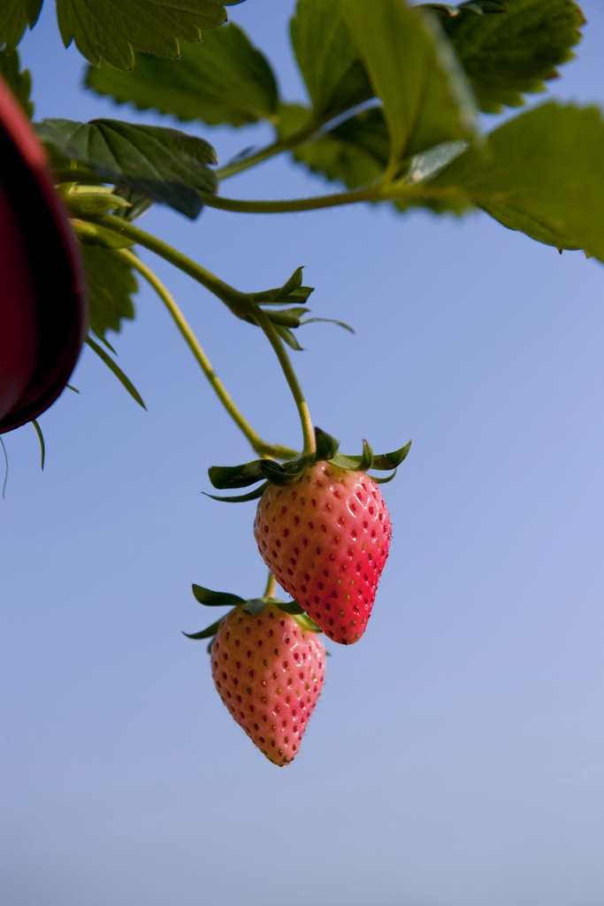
<question>please estimate depth for the red-tipped strawberry at <322, 530>
In millimetres, please. Roughly is fine.</question>
<answer>297</answer>
<question>What is the depth value of the green stem at <205, 361> (millimetres)? Roughly is fine.</question>
<answer>308</answer>
<question>the small green leaflet at <197, 80> or the green calyx at <300, 465> nearer to camera</question>
<answer>green calyx</answer>
<question>What is the distance between the camera and point <511, 24> (millimetres)? Roughly is fine.</question>
<answer>267</answer>
<question>How much distance lies between the green stem at <205, 361> and the green calyx at <300, 465>, point to point (millimetres)? Roughly is fine.</question>
<answer>34</answer>
